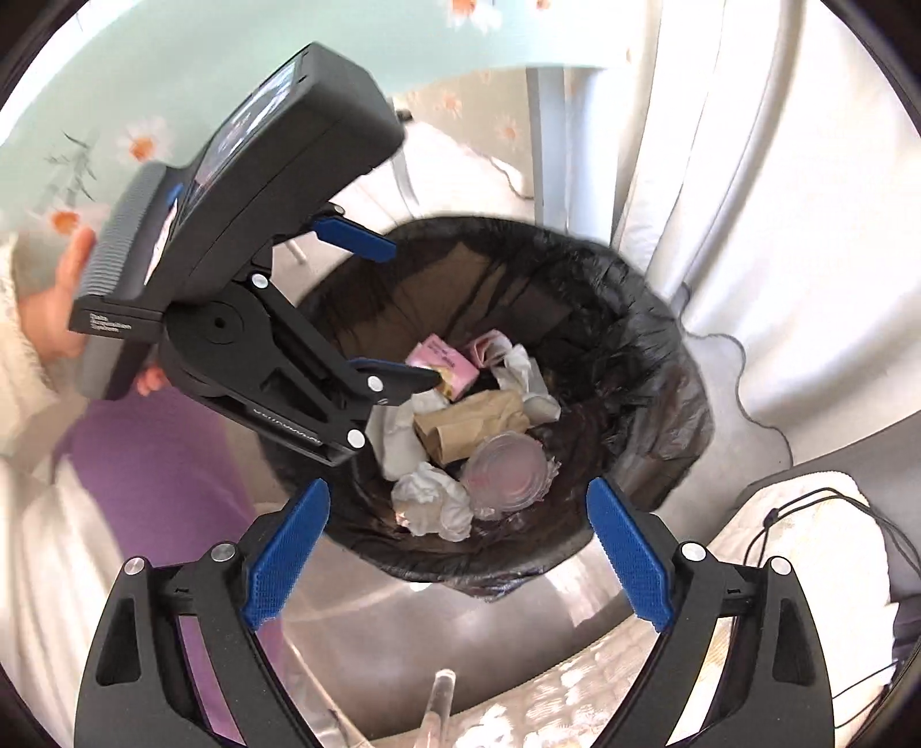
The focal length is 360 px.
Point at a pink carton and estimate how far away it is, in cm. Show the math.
Position in the image: (433, 354)
Edge pixels: (417, 344), (468, 388)
Size in pixels = √((468 - 417)² + (388 - 344)²) = 67 px
Physical size ≈ 6.3 cm
Depth = focal length · physical size / size in pixels = 360 · 6.3 / 67 = 33.9 cm
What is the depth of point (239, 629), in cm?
4.4
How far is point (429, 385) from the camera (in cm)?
17.0
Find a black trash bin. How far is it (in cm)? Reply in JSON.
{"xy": [621, 375], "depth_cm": 17.8}
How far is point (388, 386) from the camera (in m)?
0.152
